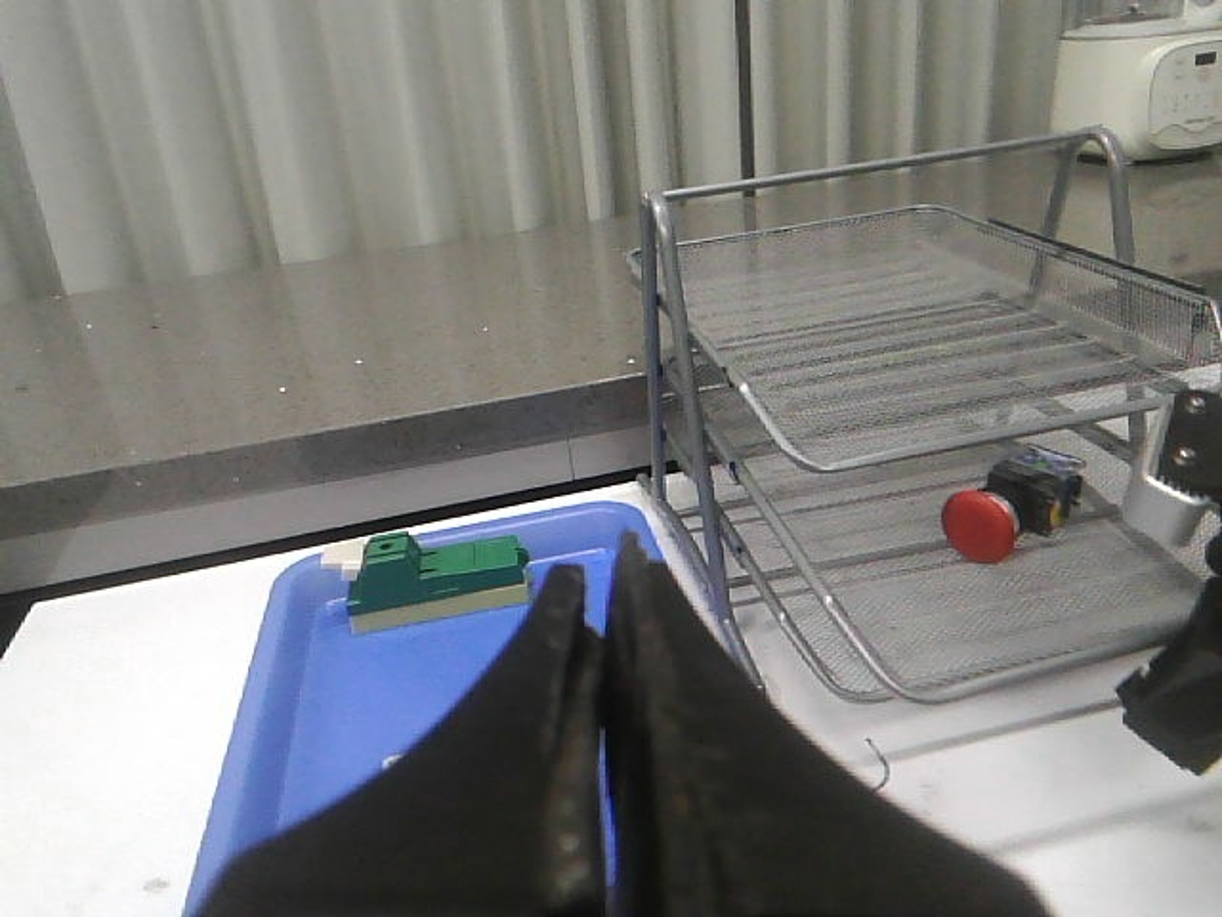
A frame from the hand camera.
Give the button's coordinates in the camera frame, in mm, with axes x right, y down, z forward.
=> (238, 57, 565)
